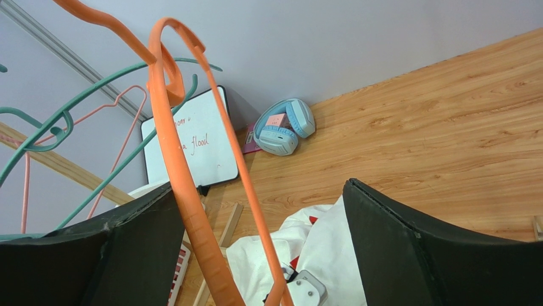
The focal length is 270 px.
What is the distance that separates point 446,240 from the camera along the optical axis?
0.06 m

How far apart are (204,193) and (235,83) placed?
14.24 inches

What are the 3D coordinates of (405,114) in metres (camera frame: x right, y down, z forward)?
(0.326, -0.089, 0.643)

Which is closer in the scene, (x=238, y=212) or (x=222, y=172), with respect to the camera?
(x=238, y=212)

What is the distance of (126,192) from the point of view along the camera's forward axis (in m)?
0.96

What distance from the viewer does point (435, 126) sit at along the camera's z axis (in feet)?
1.90

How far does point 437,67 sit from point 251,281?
2.194 feet

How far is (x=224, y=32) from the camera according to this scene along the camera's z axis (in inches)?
28.79

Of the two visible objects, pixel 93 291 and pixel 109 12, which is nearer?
pixel 93 291

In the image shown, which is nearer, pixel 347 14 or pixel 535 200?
pixel 535 200

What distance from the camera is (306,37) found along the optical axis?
2.307 ft

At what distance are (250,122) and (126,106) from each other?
47.1 cm

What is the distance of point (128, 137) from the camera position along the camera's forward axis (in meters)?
0.99

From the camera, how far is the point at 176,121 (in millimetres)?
947

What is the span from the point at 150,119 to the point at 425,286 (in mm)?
1075

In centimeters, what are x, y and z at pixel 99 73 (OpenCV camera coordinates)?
(-57.7, -26.9, 92.8)

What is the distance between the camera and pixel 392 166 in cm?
58.0

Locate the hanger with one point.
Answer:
[185, 191]
